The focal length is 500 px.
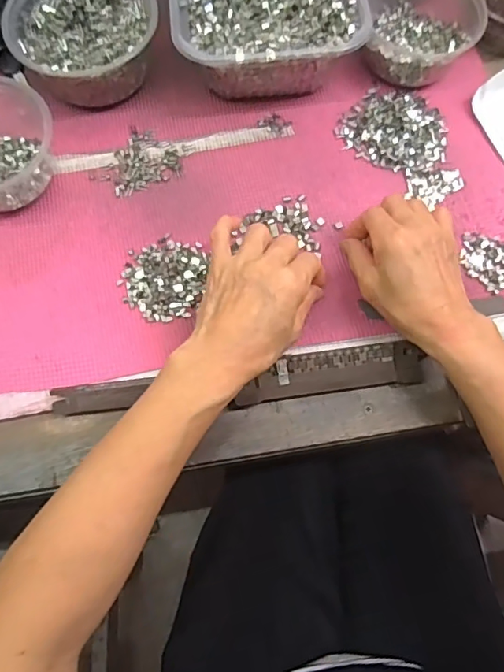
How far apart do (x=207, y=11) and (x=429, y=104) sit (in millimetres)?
231

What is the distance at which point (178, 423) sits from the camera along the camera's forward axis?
1.070ft

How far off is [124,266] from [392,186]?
254 millimetres

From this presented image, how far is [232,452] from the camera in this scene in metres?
0.400

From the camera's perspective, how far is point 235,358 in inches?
13.44

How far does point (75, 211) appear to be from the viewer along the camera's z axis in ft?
1.467

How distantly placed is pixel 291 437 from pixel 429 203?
245mm

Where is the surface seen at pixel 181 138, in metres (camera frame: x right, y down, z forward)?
(-0.068, -0.190, 0.473)

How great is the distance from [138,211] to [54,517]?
264 mm

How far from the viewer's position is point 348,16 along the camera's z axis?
435mm

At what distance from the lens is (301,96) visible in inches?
19.16

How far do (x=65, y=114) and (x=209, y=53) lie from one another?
156 mm

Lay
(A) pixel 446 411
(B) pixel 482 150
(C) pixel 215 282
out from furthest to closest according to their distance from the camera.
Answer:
(B) pixel 482 150
(A) pixel 446 411
(C) pixel 215 282

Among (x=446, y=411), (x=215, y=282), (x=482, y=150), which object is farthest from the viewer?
(x=482, y=150)

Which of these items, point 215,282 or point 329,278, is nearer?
point 215,282

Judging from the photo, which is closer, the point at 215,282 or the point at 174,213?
the point at 215,282

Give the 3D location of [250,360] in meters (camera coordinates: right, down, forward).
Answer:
(-0.001, 0.017, 0.347)

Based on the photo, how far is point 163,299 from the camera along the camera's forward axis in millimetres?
419

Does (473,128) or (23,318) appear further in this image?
(473,128)

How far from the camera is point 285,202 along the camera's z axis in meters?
0.449

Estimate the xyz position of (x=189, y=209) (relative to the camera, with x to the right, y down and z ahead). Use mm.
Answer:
(-57, -116, 452)

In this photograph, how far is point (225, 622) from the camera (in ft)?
1.640

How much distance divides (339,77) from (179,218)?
0.734 feet
